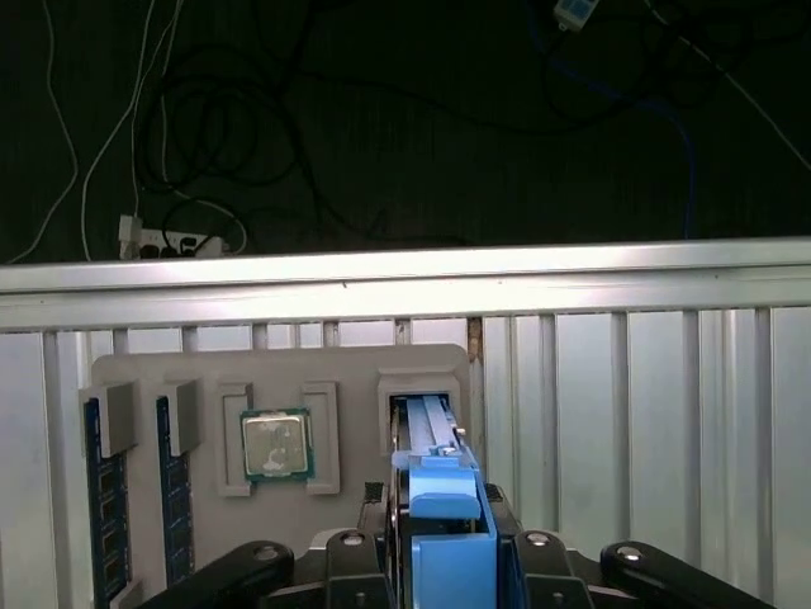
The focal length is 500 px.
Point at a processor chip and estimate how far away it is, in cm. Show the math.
Pixel: (276, 444)
Edge pixels: (275, 411), (278, 480)
Size in the image = √((278 − 275)² + (480 − 411)²) = 69 px
Actual size ≈ 3.7 cm
Depth = focal length × actual size ÷ size in the image = 500 × 3.7 ÷ 69 = 26.8 cm
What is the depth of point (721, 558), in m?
0.281
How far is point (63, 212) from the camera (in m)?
1.131
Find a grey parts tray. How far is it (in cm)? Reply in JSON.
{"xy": [342, 368], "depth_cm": 27.3}
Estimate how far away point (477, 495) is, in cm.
12.5
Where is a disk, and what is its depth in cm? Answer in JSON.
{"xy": [428, 421], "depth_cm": 19.2}
